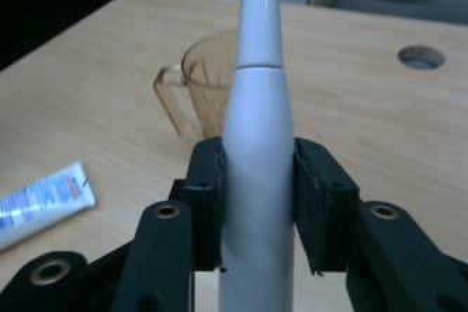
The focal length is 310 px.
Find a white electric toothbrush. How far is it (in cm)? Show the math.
Pixel: (256, 149)
Edges: (222, 143), (294, 143)
Size in the image = 294 − 222 = 72 px
Physical size ≈ 2.2 cm
Distance from the camera = focal length × physical size / size in the image = 310 × 2.2 / 72 = 9.5 cm
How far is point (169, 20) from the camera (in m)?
0.512
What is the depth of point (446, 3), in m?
1.425
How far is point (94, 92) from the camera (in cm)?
40.4
